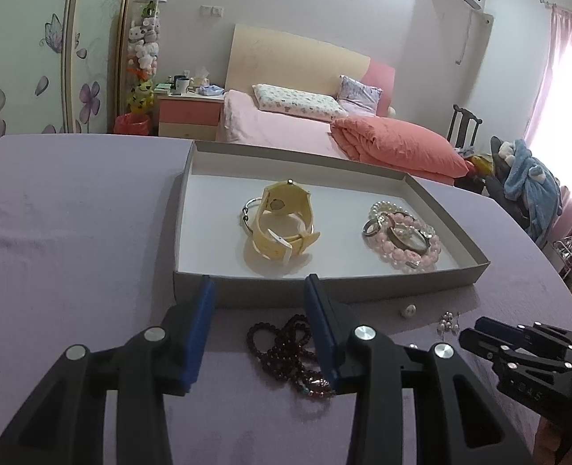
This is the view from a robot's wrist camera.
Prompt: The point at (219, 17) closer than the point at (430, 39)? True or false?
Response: true

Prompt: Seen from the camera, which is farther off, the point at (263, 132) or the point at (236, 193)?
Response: the point at (263, 132)

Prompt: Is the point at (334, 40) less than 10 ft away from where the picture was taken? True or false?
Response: true

